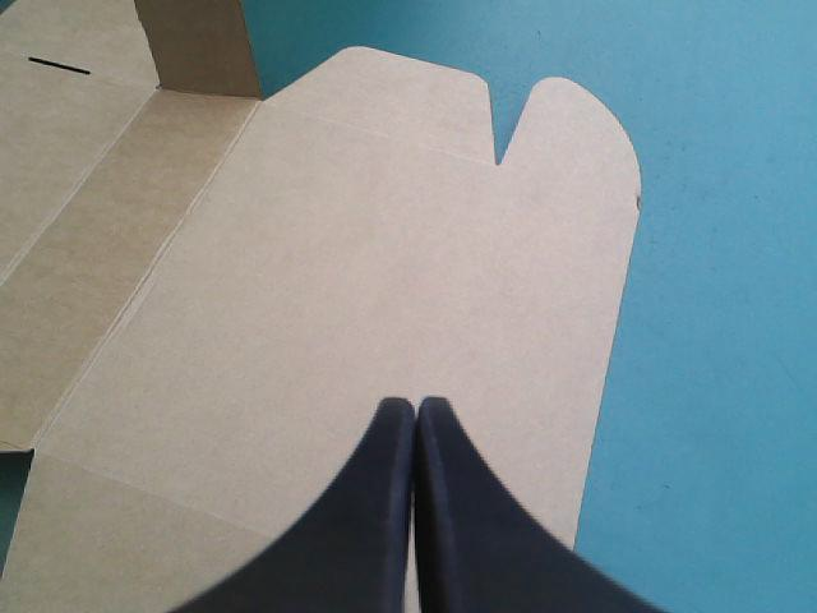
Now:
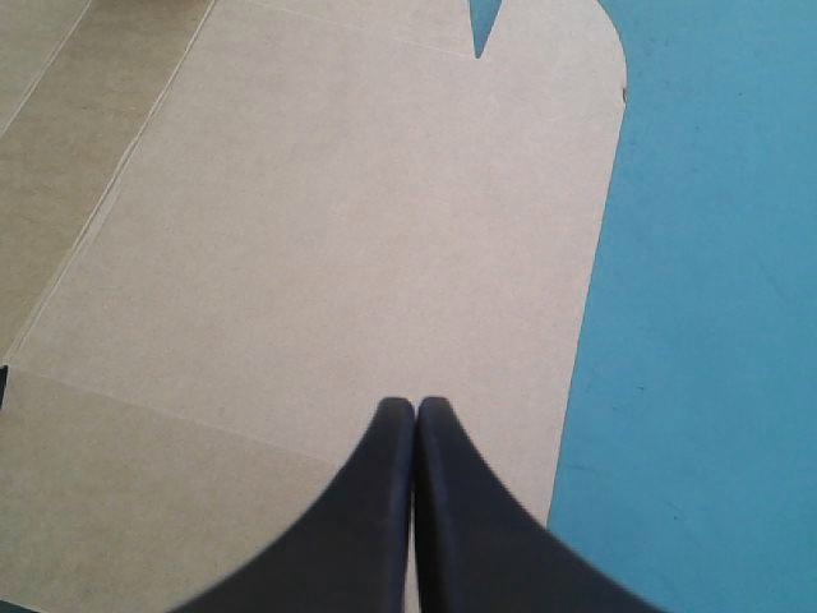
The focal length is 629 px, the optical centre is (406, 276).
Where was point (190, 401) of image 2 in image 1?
[205, 492]
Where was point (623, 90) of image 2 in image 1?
[637, 197]
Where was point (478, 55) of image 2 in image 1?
[498, 162]
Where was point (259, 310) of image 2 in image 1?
[278, 402]
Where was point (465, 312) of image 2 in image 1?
[479, 411]
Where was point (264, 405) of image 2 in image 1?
[277, 499]
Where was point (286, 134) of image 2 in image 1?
[314, 231]
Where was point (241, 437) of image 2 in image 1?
[253, 532]
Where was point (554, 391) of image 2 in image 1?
[568, 497]
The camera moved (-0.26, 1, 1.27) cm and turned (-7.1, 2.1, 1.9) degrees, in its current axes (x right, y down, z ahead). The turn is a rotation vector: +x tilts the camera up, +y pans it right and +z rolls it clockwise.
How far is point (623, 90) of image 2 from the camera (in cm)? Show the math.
Same point in image 1: (637, 197)
Lens distortion: small
Without the rotation = (637, 197) rotated by (7.1, -2.1, -1.9) degrees = (612, 110)
Parallax in y = 110 - 90 = 20 px
Pixels from centre = 110 - 276 = -166 px
Depth = (focal length · move down - pixels from centre · move ahead) / parallax = (629 · 1 - (-166) · 1.27) / 20 = (629 - (-210.82)) / 20 = 839.82 / 20 = 42.0 cm
